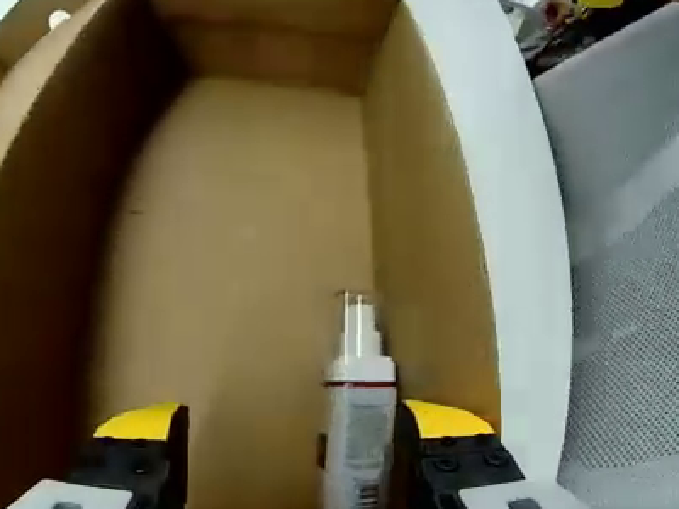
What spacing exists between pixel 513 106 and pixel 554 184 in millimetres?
90

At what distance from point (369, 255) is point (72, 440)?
0.178 metres

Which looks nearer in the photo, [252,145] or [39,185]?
[39,185]

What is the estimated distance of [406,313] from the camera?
0.150m

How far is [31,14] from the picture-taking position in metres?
0.127

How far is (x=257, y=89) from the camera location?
0.707 feet

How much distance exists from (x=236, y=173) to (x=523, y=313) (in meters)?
0.198

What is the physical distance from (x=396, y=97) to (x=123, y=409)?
204 mm

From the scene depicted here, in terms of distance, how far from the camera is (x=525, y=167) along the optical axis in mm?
270

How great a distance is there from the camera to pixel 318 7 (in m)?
0.168

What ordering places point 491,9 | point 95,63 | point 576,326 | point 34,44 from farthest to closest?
point 491,9 → point 576,326 → point 34,44 → point 95,63

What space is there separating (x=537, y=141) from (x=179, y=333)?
1.084 feet

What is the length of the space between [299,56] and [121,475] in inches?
8.99

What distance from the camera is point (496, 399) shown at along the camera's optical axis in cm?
9.2

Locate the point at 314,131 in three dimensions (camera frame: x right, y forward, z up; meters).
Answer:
(-0.014, 0.213, 0.076)

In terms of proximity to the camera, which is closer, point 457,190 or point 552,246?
point 457,190

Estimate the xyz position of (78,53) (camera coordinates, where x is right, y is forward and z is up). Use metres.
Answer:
(-0.107, 0.103, 0.086)

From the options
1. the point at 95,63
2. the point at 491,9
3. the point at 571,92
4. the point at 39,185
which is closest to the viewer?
the point at 39,185

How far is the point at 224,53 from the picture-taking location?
0.193 metres

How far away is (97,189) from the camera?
0.480ft

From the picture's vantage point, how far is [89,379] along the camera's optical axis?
0.128 meters

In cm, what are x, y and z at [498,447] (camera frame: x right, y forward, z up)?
(4.4, 7.9, -5.1)

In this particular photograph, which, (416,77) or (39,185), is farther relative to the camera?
(416,77)
